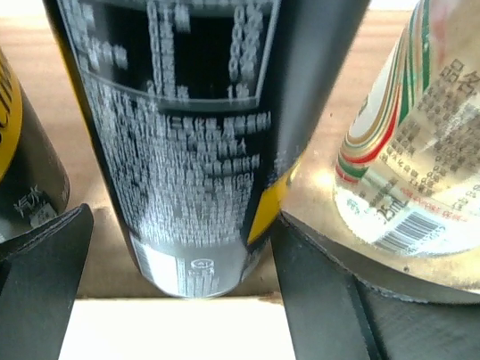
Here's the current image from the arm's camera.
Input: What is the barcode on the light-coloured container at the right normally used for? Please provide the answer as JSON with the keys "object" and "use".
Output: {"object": "barcode", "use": "identifying the product when it is scanned"}
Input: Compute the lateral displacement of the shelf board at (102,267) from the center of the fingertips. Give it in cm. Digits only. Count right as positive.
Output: -3
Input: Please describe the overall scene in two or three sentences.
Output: Three cylindrical containers stand on a light wooden surface: a dark one in the centre, a partly visible dark and yellow one at the left, and a pale gold one with coloured stripes at the right. Printed text, including Chinese characters, is visible on the containers. Dark gripper fingers extend into the lower part of the view on either side of the central container.
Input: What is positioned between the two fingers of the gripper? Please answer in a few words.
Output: A dark can with white printed text.
